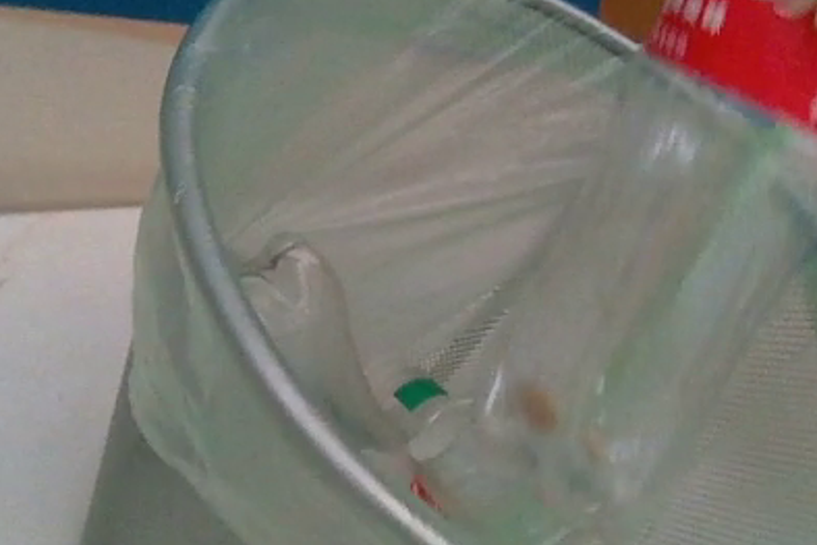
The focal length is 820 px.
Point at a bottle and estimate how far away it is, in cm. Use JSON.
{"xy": [762, 112], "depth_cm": 17.6}
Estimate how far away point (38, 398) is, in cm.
41.4
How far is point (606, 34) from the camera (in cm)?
32.7
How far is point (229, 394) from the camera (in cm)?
15.9
